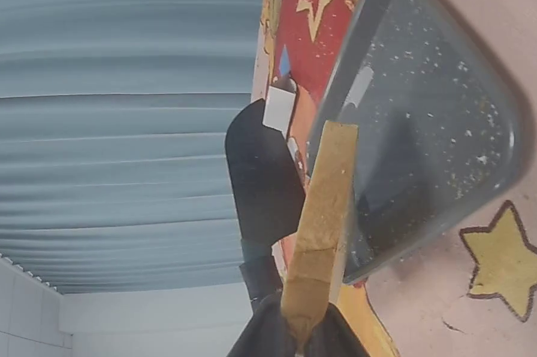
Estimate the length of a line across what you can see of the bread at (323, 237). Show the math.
Physical span ≈ 1.5 cm
Opposite edges: (297, 230), (346, 243)
Apparent span = sqrt((346 - 297)^2 + (243 - 230)^2) = 51 px
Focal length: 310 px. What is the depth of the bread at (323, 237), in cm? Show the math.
Distance from the camera = focal length * physical span / apparent span = 310 * 1.5 / 51 = 9.1 cm
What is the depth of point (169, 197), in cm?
176.9
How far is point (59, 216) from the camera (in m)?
1.683
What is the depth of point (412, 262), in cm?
13.2
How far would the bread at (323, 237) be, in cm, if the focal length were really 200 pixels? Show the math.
Distance from the camera = focal length * physical span / apparent span = 200 * 1.5 / 51 = 5.9 cm
